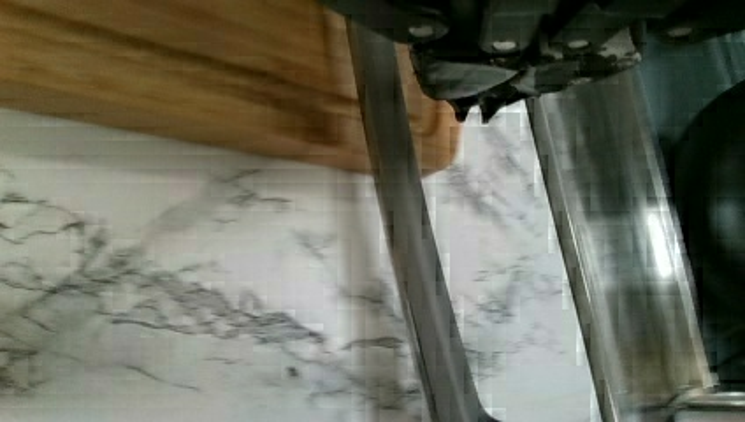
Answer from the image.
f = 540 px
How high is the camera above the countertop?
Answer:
19 cm
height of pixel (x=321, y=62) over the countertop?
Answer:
2 cm
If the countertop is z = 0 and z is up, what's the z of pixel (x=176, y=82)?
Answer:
2 cm
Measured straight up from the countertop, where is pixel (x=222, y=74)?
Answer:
2 cm
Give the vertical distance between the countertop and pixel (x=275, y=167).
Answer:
0 cm
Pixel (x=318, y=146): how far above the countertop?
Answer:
2 cm
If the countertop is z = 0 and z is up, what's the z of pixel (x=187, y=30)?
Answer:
2 cm
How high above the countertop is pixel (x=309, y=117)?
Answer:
2 cm
